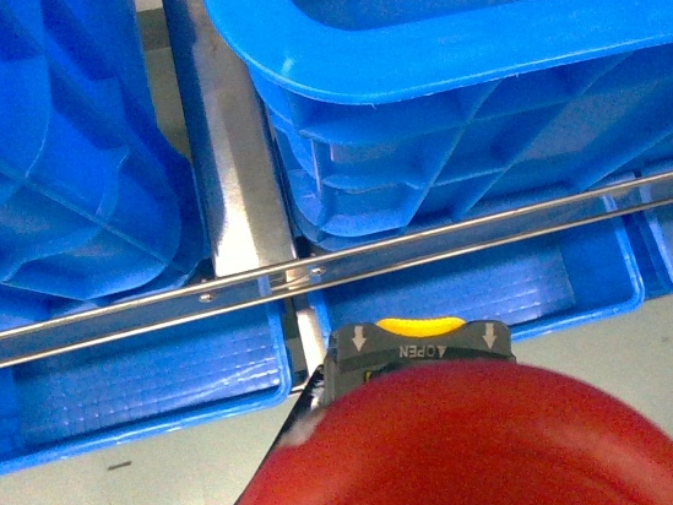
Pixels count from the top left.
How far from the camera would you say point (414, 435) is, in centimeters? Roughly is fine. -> Maybe 6 centimeters.
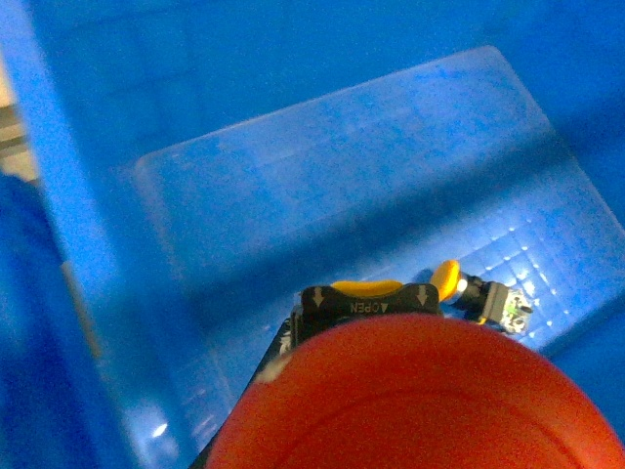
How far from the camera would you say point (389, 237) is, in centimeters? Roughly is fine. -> Maybe 33 centimeters.
